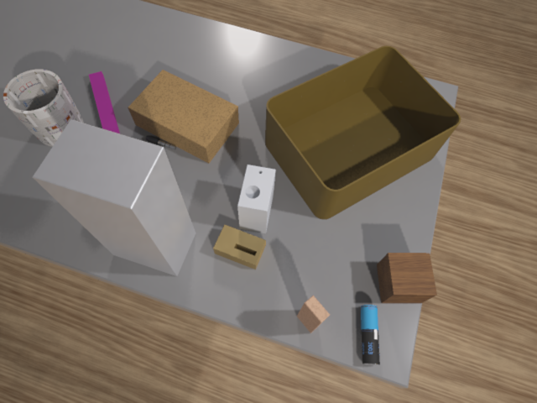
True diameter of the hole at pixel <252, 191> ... 2 cm
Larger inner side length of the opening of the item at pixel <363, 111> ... 22 cm
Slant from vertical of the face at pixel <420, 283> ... 90°
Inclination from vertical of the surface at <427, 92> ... 0°
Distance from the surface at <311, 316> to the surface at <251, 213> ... 15 cm
